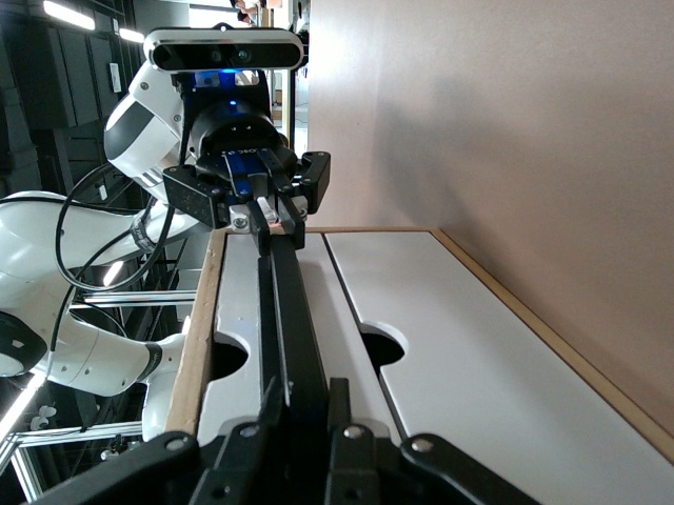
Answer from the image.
Order point 332,119 and point 183,390 by distance to the camera: which is closest? -> point 183,390
Can you see whether point 338,428 or point 535,318 is farther from the camera? -> point 535,318
Out of point 203,275 and point 610,280, which one is the farther away? -> point 203,275
